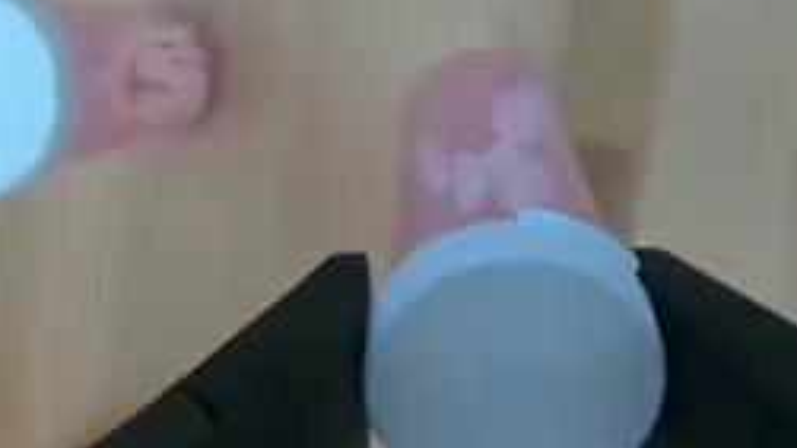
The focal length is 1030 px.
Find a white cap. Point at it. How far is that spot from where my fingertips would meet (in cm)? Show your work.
Where the fingertips would meet: at (496, 301), depth ≈ 11.0 cm
White cap: at (512, 363), depth ≈ 8.6 cm
Forward = object depth − fingertip depth = 8.6 − 11.0 = -2.4 cm
Right of the fingertips ≈ -0.1 cm
Down from the fingertips ≈ 0.1 cm
Distance = √(forward² + right² + down²) = √((-2.4)² + (-0.1)² + 0.1²) = 2.4 cm
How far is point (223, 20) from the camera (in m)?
0.18
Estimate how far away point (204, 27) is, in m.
0.18
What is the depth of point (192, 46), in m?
0.18
